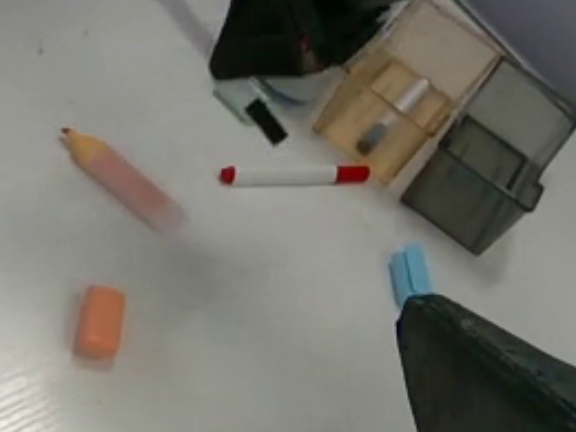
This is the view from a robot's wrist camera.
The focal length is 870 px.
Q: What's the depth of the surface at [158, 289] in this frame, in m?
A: Approx. 0.52 m
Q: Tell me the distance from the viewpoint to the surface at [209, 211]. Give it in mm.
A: Approx. 577 mm
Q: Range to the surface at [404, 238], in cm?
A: Approx. 64 cm
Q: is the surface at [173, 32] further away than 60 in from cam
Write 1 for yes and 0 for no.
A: 0
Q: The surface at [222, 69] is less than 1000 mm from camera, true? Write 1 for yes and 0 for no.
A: 1
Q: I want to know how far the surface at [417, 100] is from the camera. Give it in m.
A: Approx. 0.74 m
